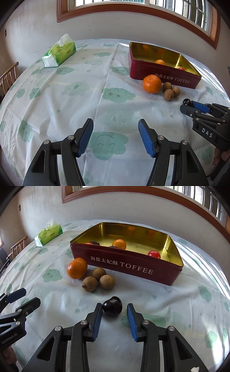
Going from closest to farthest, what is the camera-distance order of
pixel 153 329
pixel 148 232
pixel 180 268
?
pixel 153 329 → pixel 180 268 → pixel 148 232

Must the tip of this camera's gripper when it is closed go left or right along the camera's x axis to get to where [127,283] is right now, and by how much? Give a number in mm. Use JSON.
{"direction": "right", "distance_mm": 23}

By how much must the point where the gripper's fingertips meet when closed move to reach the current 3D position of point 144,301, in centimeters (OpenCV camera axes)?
(4.7, -0.7, 0.6)

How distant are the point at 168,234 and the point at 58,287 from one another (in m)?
0.507

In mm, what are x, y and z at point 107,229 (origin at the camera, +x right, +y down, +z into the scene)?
(-26, -193, 273)

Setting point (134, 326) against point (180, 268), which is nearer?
point (134, 326)

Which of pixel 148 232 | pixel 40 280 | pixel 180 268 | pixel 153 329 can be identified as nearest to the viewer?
pixel 153 329

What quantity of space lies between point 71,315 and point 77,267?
0.259ft

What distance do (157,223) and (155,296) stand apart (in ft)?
1.823

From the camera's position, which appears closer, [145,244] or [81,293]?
[81,293]

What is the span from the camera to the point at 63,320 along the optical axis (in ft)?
0.366

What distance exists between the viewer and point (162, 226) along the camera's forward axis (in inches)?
17.04

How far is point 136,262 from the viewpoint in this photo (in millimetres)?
143

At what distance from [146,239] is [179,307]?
23.6 cm

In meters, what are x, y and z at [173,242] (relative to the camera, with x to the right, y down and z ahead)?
(0.154, -0.106, 0.174)

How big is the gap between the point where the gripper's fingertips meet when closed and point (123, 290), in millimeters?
33

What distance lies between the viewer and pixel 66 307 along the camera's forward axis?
0.126 m

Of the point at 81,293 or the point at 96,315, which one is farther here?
the point at 81,293

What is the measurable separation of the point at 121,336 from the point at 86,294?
0.282 ft

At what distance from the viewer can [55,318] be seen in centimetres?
11.2

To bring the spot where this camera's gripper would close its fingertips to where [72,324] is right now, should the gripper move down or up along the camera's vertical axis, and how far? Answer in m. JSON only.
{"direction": "down", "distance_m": 0.024}

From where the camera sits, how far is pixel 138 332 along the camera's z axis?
6.7 centimetres

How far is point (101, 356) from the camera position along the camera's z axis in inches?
3.33

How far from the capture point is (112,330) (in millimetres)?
108

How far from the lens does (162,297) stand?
13.8 centimetres

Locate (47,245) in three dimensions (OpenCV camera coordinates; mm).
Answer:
(-287, -159, 271)

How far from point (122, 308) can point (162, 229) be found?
0.602 meters
